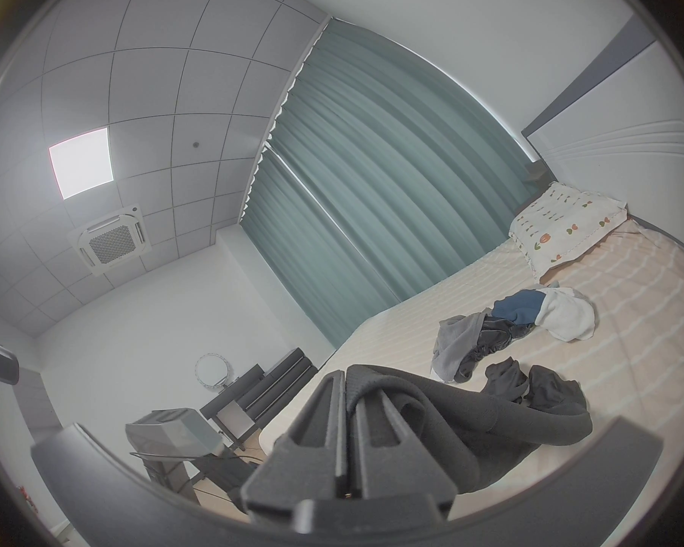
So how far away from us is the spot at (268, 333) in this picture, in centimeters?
approximately 305.8 cm

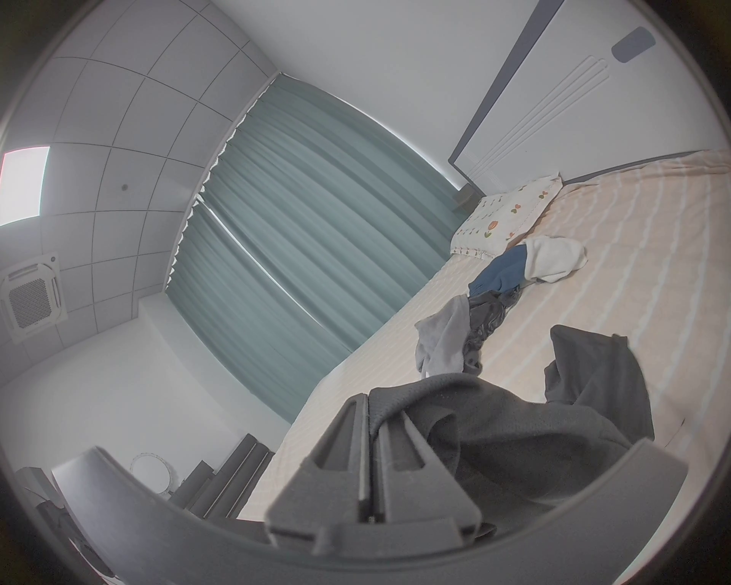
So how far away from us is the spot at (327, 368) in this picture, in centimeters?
approximately 200.5 cm

